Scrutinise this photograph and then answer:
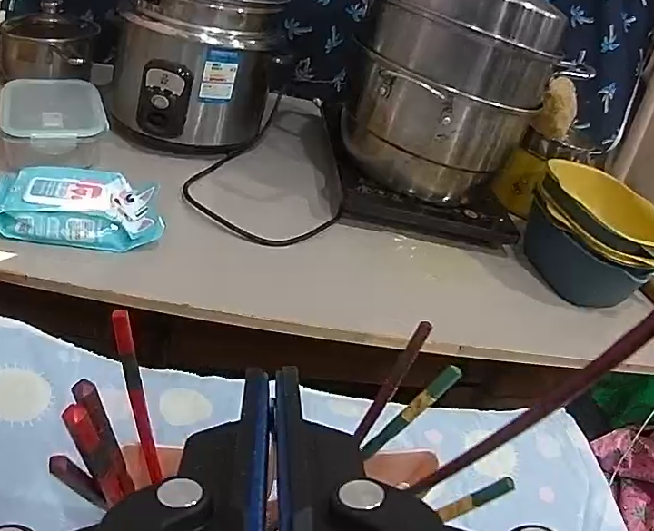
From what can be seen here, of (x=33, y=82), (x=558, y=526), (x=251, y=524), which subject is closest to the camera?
(x=251, y=524)

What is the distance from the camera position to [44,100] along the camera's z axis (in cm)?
67.0

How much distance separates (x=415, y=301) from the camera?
2.175 ft

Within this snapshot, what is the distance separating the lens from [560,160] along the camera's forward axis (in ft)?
2.969

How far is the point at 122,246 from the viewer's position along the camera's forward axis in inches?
22.55

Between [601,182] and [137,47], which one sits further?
[601,182]

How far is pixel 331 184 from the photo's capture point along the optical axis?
2.765 ft

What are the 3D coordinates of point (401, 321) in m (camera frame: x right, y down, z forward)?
(0.083, 0.063, 0.623)

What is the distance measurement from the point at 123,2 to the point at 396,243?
516mm

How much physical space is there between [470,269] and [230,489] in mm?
716

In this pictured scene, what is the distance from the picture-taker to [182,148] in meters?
0.770

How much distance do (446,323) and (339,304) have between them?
0.438 feet

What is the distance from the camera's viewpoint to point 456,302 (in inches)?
27.02

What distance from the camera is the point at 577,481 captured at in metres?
0.527

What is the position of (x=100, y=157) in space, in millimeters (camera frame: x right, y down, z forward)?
(-309, -147, 711)

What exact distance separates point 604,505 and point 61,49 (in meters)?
0.988

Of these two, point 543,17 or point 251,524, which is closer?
point 251,524

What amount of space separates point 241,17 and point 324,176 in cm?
27.8

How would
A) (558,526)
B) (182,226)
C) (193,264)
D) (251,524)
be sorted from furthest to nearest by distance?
(182,226) → (193,264) → (558,526) → (251,524)

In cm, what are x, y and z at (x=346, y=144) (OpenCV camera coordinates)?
(3.0, -17.6, 80.3)

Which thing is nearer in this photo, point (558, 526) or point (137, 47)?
point (558, 526)

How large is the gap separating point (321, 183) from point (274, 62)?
0.194 metres

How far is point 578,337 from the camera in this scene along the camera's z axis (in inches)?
27.78
